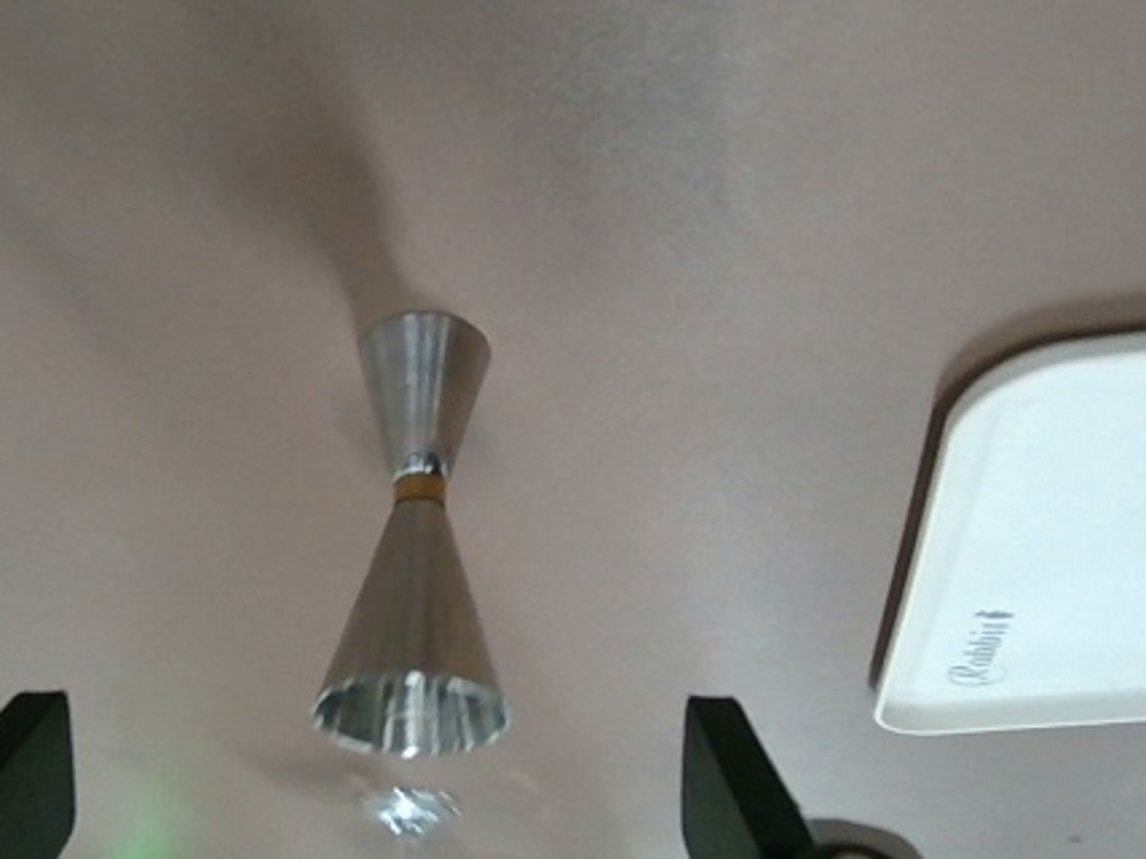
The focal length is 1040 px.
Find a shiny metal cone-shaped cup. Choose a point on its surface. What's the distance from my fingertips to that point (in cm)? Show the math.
Where the fingertips would meet: at (377, 757), depth ~ 16.4 cm
Shiny metal cone-shaped cup: at (413, 686), depth ~ 25.1 cm
Ahead = object depth - fingertip depth = 25.1 - 16.4 = 8.7 cm
Right of the fingertips ~ 0.3 cm
Down from the fingertips ~ 1.5 cm
Straight-line distance = sqrt(ahead**2 + right**2 + down**2) = sqrt(8.7**2 + 0.3**2 + 1.5**2) = 8.8 cm
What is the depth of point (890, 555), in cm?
41.2
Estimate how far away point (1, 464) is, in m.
0.372
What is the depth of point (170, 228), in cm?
28.0
